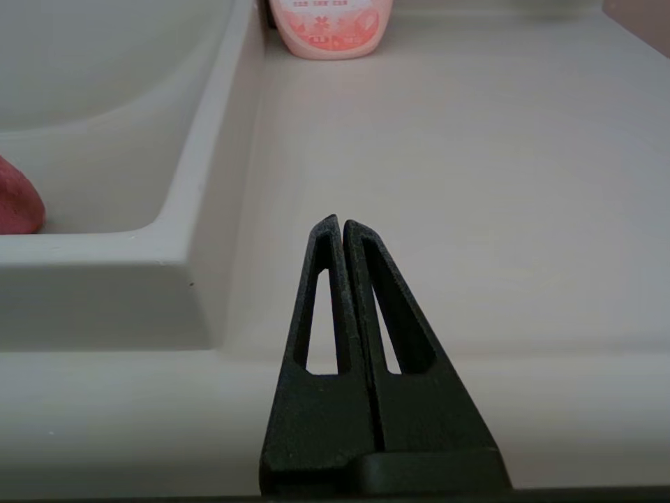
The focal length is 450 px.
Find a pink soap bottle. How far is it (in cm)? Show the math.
Pixel: (330, 28)
Edges: (278, 29), (384, 29)
Apparent size = 384 - 278 = 106 px
Real size ≈ 9.1 cm
Distance from the camera = focal length × real size / apparent size = 450 × 9.1 / 106 = 38.6 cm
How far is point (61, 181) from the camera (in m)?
0.368
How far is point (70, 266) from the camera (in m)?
0.162
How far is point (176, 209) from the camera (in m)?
0.184
